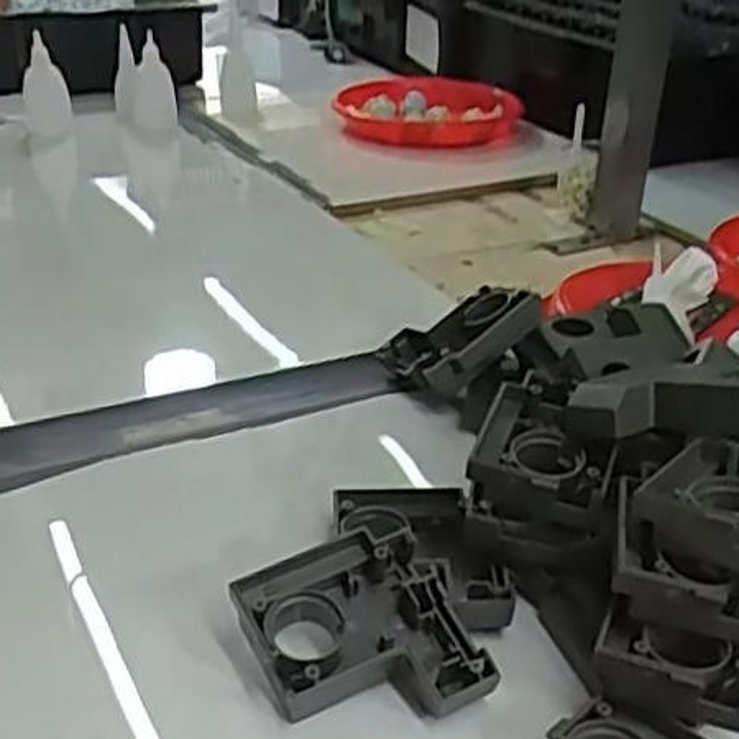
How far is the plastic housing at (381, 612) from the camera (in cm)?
39.5
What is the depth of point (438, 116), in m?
1.05
